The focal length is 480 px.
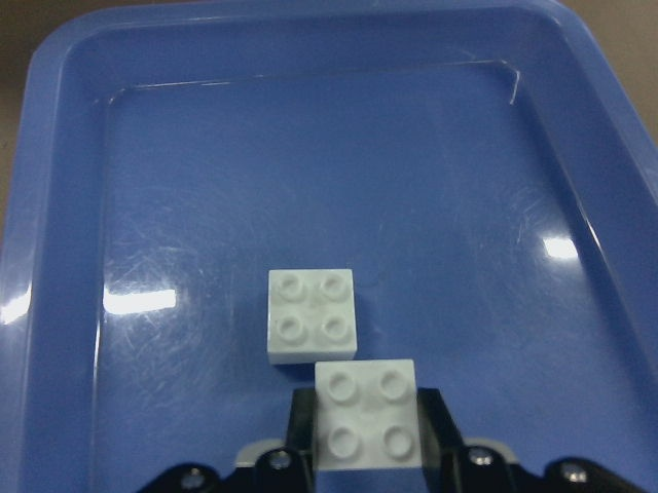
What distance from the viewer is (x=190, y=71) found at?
24.2 centimetres

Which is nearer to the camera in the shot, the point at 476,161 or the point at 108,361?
the point at 108,361

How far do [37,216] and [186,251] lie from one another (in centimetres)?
5.6

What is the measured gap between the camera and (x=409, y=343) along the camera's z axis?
0.629ft

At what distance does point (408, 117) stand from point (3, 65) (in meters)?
0.210

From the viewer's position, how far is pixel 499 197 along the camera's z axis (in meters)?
0.226

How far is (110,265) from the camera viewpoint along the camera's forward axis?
0.199 m

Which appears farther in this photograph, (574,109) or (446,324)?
(574,109)

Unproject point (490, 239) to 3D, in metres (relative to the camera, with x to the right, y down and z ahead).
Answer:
(0.072, -0.003, 0.215)

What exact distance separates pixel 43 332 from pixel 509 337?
175 mm

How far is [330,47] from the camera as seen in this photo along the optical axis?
0.245m

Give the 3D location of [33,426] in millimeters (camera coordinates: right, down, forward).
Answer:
(-94, 57, 151)

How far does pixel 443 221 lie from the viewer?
0.715 feet

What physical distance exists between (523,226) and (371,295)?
0.261ft

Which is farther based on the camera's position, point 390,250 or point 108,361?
point 390,250

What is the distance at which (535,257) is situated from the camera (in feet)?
0.697

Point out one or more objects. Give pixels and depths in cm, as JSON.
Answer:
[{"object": "tray", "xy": [308, 154], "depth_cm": 23.0}]

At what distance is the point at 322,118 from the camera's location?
0.240m
